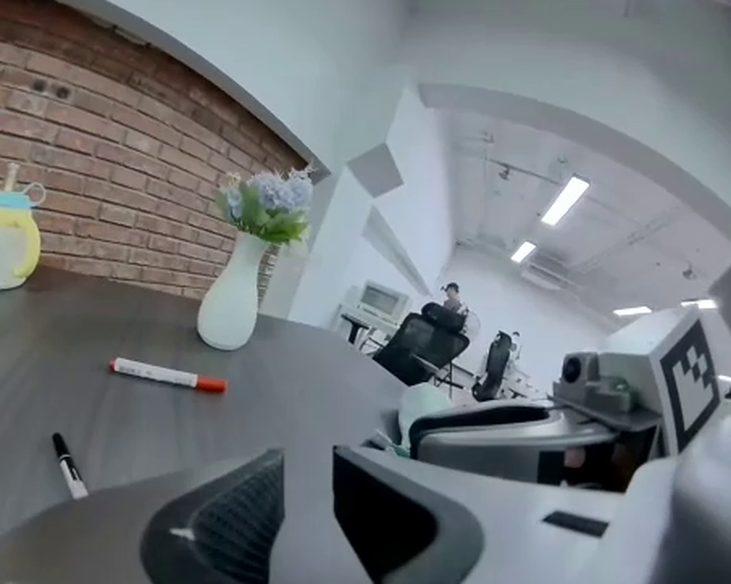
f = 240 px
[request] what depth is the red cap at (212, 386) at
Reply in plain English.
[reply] The red cap at (212, 386) has a depth from the camera of 0.244 meters.
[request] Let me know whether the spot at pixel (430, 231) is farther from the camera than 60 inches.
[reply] yes
